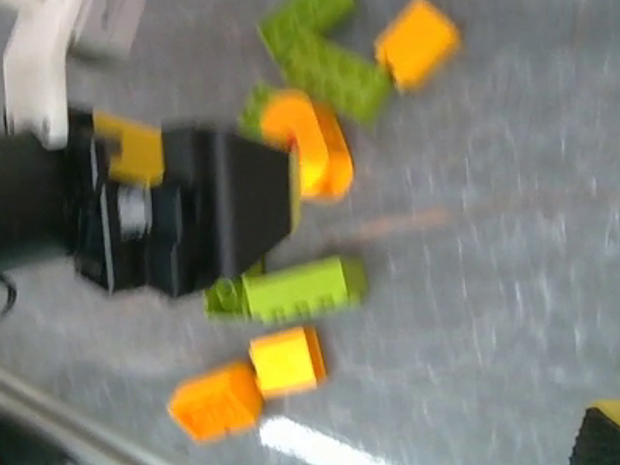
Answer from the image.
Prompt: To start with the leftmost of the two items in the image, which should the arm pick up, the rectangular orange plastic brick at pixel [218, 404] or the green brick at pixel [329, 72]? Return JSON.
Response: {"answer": "the rectangular orange plastic brick"}

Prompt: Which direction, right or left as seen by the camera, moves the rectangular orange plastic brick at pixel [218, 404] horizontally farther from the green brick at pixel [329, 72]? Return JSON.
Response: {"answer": "left"}

